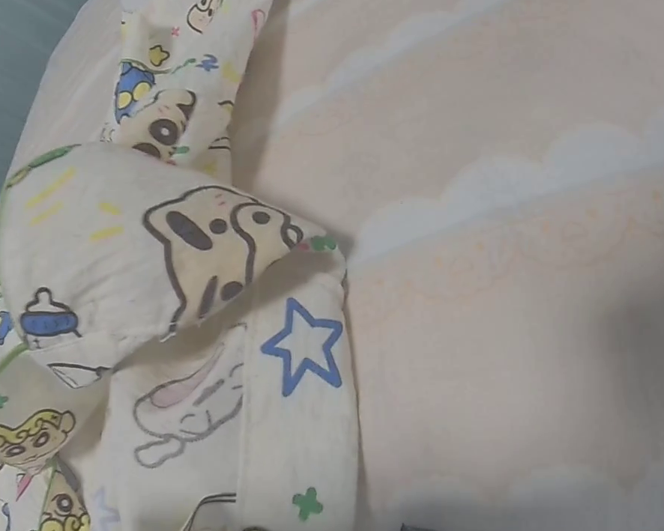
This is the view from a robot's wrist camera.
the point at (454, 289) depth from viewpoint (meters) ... 0.100
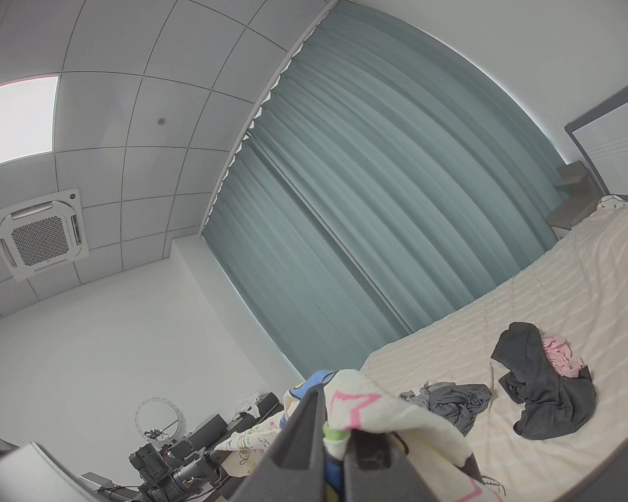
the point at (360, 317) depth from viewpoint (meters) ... 1.874
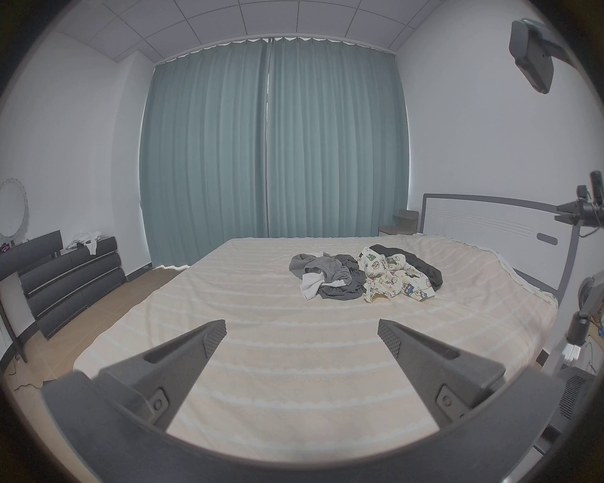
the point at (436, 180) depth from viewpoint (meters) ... 1.250
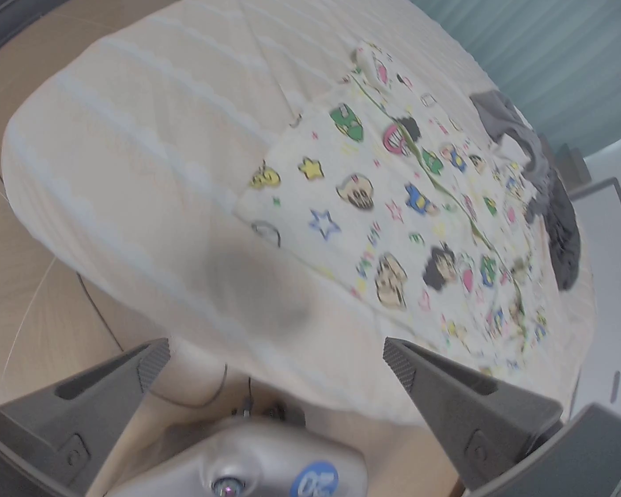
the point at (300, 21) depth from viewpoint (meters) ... 0.273
